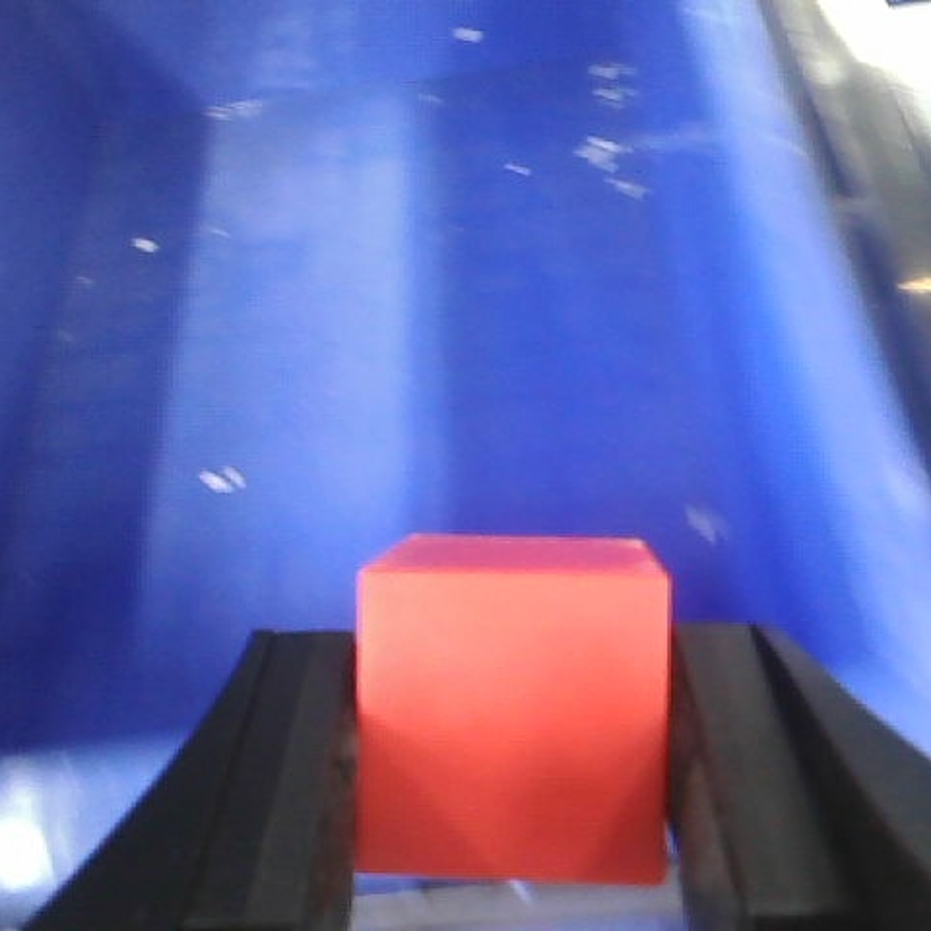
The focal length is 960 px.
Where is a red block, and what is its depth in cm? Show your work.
Position in the image: (513, 668)
Edges: (508, 878), (515, 538)
Apparent span = √((515 − 508)² + (878 − 538)²) = 340 px
Physical span ≈ 3.8 cm
Depth = focal length × physical span / apparent span = 960 × 3.8 / 340 = 10.7 cm
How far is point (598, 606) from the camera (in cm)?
10.3
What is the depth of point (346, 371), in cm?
46.4
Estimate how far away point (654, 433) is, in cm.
42.4
